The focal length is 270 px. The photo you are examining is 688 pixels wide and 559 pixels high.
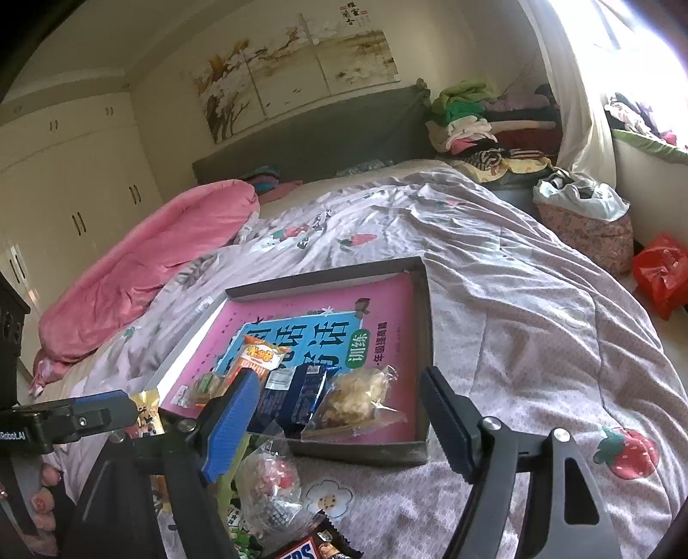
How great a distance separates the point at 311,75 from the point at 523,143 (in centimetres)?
173.1

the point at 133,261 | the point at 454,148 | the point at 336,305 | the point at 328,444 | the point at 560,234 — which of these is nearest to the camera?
the point at 328,444

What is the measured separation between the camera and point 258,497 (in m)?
0.113

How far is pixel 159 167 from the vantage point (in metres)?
2.146

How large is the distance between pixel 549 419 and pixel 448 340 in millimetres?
117

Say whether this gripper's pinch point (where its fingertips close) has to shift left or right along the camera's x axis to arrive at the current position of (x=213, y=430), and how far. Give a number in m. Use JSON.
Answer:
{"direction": "left", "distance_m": 0.042}

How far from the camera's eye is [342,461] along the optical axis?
15.5 centimetres

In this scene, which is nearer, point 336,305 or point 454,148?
point 336,305

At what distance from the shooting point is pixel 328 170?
1892 mm

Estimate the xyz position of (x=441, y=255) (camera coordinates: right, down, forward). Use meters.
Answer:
(0.141, -0.064, 0.351)

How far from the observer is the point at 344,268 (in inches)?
13.11

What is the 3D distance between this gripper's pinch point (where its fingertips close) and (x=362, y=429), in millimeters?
49

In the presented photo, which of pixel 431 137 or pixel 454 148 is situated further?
pixel 431 137

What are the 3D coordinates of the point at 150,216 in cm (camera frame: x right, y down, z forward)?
(-70.6, -31.1, 75.5)

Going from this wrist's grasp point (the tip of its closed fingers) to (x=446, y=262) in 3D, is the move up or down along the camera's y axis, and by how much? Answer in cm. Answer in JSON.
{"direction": "up", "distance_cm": 8.8}

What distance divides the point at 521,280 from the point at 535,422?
0.158 metres

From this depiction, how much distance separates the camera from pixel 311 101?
1737 mm

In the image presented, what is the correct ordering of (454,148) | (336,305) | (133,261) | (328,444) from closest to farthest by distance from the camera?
(328,444) < (336,305) < (133,261) < (454,148)

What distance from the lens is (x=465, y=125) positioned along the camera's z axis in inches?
46.29

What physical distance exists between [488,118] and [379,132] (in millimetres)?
830

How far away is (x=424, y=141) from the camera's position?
1634 millimetres

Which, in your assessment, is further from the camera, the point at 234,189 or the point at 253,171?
the point at 253,171

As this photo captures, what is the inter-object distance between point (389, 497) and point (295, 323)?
0.724 feet

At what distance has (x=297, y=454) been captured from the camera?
0.544ft

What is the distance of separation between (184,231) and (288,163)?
146.4cm

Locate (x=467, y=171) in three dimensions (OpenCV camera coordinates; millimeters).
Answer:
(688, -709, 1201)

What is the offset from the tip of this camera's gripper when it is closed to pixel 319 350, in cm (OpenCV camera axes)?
(-2.3, 1.3, 12.9)
